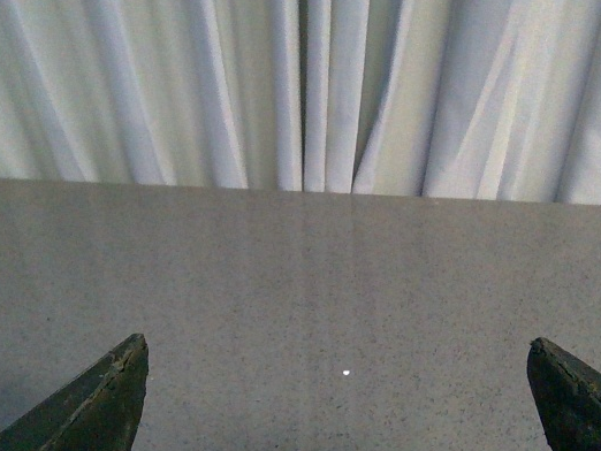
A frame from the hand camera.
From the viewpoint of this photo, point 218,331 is 17 inches away.
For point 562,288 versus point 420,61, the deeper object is point 420,61.
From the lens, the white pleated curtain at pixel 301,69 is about 24 inches away.
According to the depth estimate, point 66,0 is 25 inches from the camera.
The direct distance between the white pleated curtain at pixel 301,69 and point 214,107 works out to 5 inches.
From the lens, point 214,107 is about 26 inches away.
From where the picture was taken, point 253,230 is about 24 inches away.
